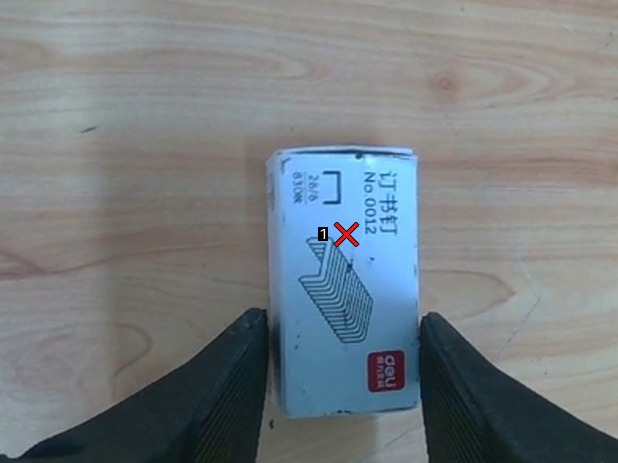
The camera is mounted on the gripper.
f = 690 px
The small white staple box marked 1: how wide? About 3.0 cm.
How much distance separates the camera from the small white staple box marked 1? About 13.4 cm.
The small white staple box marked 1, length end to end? About 5.3 cm.
